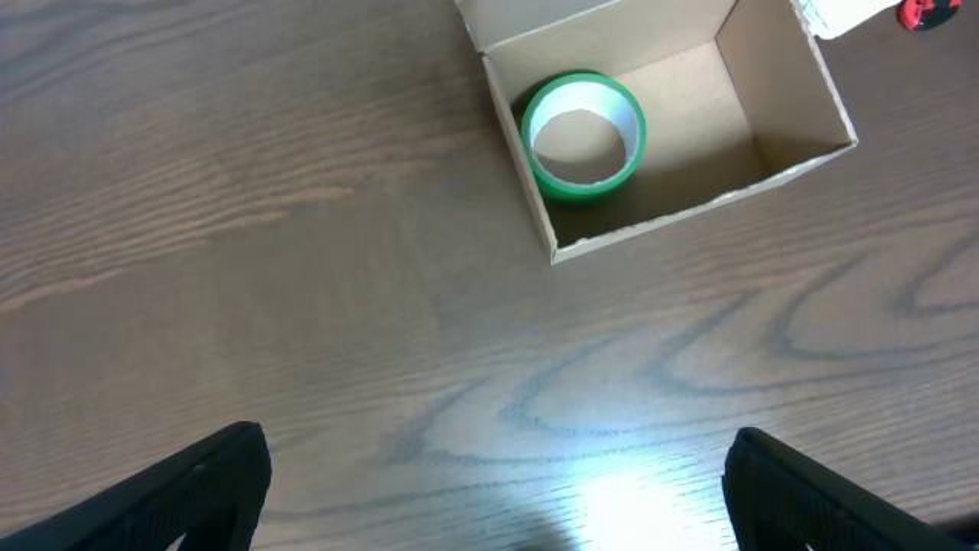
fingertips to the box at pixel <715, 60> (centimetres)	41.2
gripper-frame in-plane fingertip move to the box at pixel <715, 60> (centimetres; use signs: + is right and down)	[18.0, -5.3]
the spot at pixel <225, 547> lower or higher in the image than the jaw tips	lower
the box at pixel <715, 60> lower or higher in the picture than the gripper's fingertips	higher
